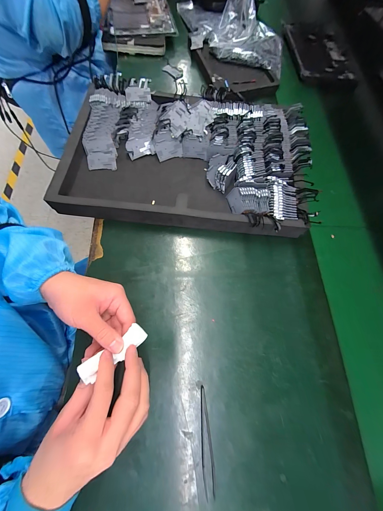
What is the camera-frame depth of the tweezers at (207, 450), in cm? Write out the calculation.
Edge pixels: (201, 385), (210, 499)
Physical span across the view ≈ 14.5 cm
Span in pixels = sqrt((210 - 201)^2 + (499 - 385)^2) = 114 px
Focal length ≈ 210 px
Distance = focal length * physical span / span in pixels = 210 * 14.5 / 114 = 26.7 cm
